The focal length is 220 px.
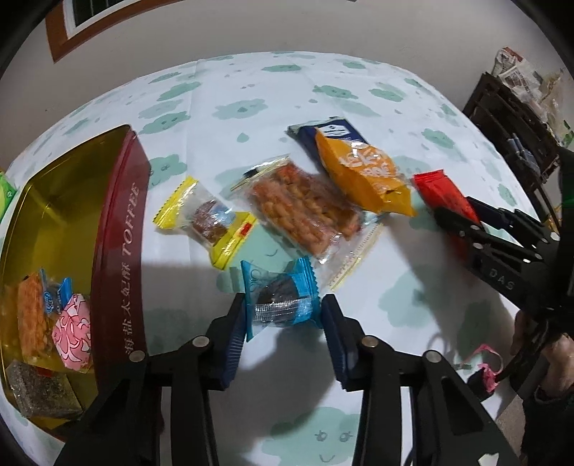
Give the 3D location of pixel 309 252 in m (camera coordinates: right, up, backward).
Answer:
(0.014, -0.005, -0.131)

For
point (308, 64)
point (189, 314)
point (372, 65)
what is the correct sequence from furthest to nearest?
1. point (372, 65)
2. point (308, 64)
3. point (189, 314)

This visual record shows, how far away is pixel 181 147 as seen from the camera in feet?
0.610

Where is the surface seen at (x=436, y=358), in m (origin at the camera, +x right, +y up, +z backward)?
(0.056, -0.043, -0.061)

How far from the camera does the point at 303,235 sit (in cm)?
13.2

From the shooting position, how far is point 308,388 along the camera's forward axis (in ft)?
0.354

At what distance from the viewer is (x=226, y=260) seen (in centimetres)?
13.6

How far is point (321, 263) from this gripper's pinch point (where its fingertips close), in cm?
3.2

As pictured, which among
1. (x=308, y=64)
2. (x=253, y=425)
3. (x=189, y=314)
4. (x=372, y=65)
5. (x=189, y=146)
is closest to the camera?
(x=253, y=425)

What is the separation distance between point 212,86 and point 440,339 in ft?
1.294

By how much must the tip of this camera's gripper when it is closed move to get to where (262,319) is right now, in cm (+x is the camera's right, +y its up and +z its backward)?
(-1.2, -0.3, 2.4)

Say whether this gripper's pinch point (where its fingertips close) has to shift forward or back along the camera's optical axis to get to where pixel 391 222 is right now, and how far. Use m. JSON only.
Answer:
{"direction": "forward", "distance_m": 0.032}

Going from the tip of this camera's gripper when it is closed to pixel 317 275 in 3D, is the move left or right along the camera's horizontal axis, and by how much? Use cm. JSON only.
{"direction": "right", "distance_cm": 1.9}

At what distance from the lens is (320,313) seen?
0.374ft

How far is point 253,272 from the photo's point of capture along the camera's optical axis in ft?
0.383

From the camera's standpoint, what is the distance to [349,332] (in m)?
0.084

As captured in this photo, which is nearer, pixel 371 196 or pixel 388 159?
pixel 371 196

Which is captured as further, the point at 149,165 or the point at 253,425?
the point at 149,165

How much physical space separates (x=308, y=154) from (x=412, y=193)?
0.344 ft

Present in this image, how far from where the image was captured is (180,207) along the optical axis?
134mm

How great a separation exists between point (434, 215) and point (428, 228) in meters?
0.018

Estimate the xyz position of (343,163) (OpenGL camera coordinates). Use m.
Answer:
(0.034, 0.048, -0.123)

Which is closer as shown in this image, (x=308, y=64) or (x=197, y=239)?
(x=197, y=239)

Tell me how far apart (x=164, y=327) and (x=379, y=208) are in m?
0.145

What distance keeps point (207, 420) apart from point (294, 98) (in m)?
0.307

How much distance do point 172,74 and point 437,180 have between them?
18.60 inches

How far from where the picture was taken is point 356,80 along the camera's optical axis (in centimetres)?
29.8
